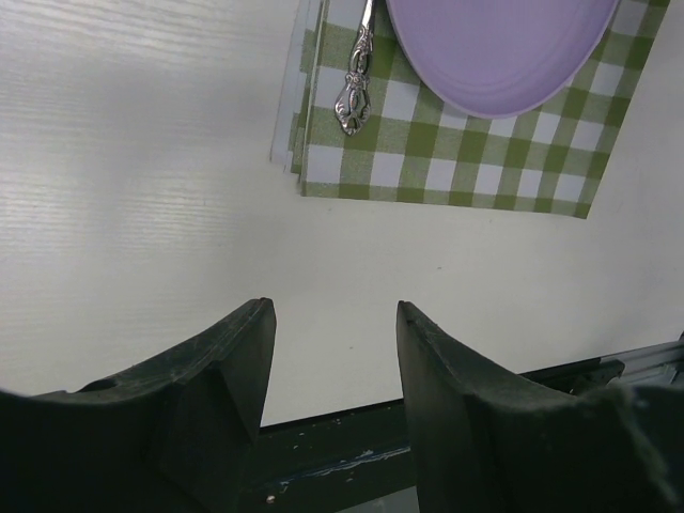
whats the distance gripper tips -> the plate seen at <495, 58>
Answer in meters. I'd put it at 0.249 meters.
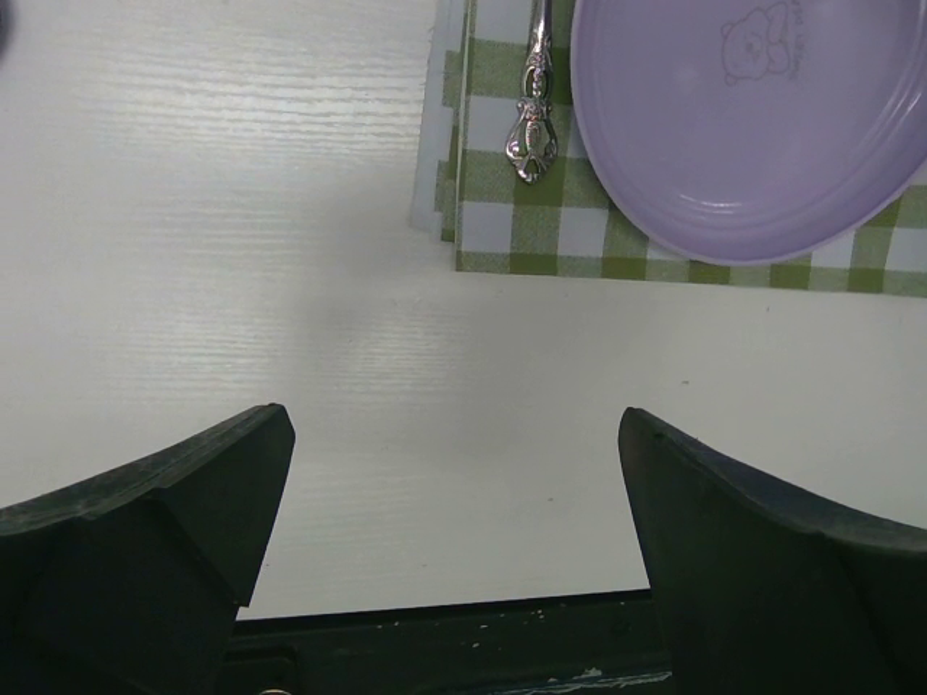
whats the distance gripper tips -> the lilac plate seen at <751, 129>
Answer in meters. I'd put it at 0.239 meters.
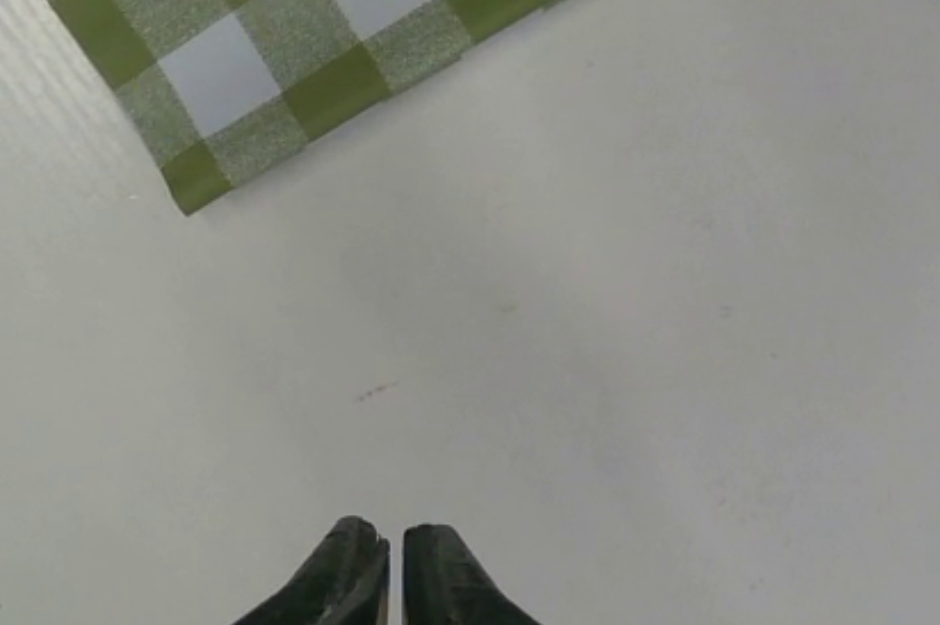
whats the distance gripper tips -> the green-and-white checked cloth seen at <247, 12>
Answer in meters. I'd put it at 0.152 meters.
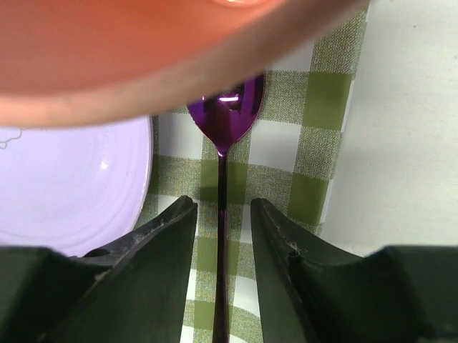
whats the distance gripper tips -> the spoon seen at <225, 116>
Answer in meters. I'd put it at 0.046 meters.
